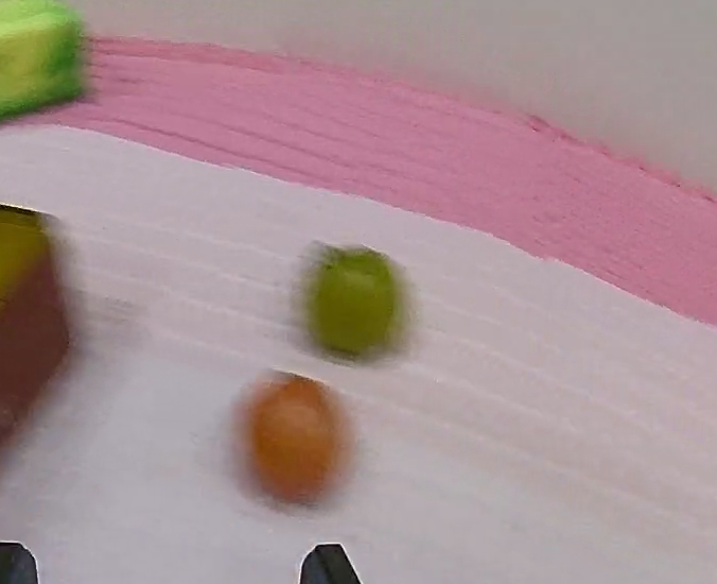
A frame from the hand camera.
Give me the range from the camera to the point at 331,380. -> 216 mm
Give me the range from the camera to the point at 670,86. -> 368 mm
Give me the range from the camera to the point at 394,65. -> 420 mm
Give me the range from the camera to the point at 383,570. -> 165 mm
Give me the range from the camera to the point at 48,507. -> 161 mm
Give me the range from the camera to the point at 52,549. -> 151 mm
